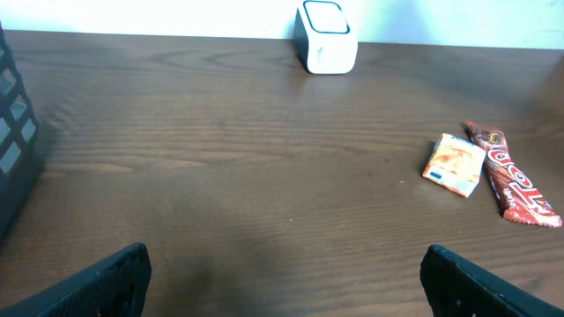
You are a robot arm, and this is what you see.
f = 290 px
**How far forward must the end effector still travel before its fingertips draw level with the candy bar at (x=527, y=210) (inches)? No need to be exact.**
7

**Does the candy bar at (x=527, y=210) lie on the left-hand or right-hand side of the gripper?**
right

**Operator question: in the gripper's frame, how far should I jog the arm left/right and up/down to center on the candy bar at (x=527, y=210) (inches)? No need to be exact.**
right: 10; down: 4

